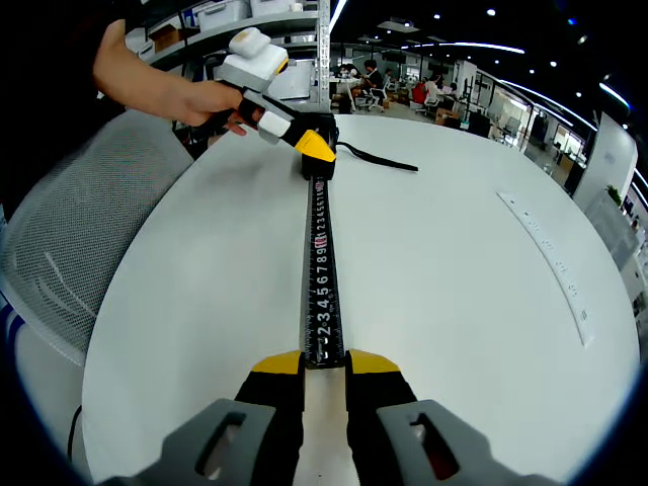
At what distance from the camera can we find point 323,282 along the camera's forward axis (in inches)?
5.99

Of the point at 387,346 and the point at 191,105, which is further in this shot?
the point at 191,105

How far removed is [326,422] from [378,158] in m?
0.341

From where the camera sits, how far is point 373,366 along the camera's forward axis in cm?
8.6

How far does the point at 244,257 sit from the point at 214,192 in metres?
0.145

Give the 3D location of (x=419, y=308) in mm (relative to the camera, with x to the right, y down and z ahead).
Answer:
(72, 46, 152)

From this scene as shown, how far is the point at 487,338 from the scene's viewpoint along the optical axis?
5.04 inches

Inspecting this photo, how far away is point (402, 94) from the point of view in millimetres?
4006

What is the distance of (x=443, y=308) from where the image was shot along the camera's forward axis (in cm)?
15.1

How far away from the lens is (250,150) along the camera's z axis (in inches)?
14.52

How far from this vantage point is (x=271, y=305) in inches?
6.10

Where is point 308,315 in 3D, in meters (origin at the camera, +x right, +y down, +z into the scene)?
(-0.013, 0.043, 0.135)

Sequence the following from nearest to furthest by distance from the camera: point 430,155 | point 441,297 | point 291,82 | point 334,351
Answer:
1. point 334,351
2. point 441,297
3. point 430,155
4. point 291,82

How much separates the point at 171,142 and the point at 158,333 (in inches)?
15.30

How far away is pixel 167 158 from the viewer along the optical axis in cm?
30.5

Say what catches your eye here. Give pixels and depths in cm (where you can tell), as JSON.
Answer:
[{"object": "mesh chair", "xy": [82, 254]}, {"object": "case", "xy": [322, 133], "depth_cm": 23.9}, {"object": "blade", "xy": [322, 274], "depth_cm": 15.7}]

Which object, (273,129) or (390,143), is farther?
(390,143)

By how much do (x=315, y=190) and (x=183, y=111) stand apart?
0.720 ft
